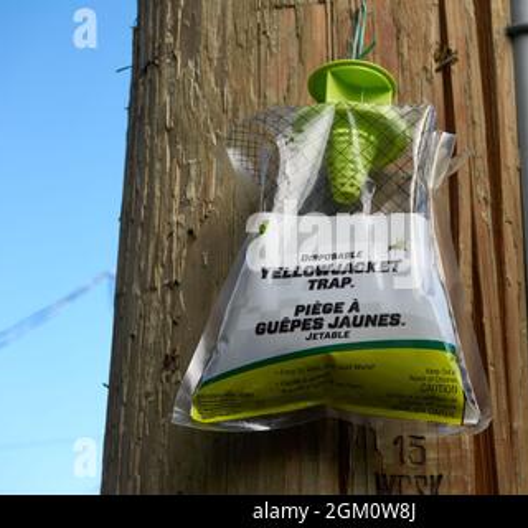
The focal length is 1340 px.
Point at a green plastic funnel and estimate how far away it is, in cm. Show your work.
Pixel: (358, 124)
Endpoints: (353, 60), (358, 198)
Size in pixels = sqrt((358 - 353)^2 + (198 - 60)^2) = 138 px
Physical size: about 9.0 cm
Distance = focal length * physical size / size in pixels = 1340 * 9.0 / 138 = 87.4 cm
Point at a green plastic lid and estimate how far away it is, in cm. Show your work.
Pixel: (352, 83)
Endpoints: (309, 81), (395, 84)
Size in pixels = sqrt((395 - 309)^2 + (84 - 81)^2) = 86 px
Physical size: about 5.7 cm
Distance = focal length * physical size / size in pixels = 1340 * 5.7 / 86 = 88.8 cm
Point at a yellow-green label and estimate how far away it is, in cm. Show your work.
Pixel: (344, 383)
Endpoints: (195, 393), (459, 377)
Size in pixels = sqrt((459 - 195)^2 + (393 - 377)^2) = 264 px
Physical size: about 16.3 cm
Distance = focal length * physical size / size in pixels = 1340 * 16.3 / 264 = 82.7 cm
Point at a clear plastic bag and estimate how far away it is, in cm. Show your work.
Pixel: (339, 281)
Endpoints: (322, 416), (362, 106)
Size in pixels = sqrt((362 - 322)^2 + (416 - 106)^2) = 313 px
Physical size: about 19.6 cm
Distance = focal length * physical size / size in pixels = 1340 * 19.6 / 313 = 83.9 cm
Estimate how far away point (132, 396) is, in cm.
90.0
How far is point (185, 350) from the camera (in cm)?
89.3
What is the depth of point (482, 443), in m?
0.875
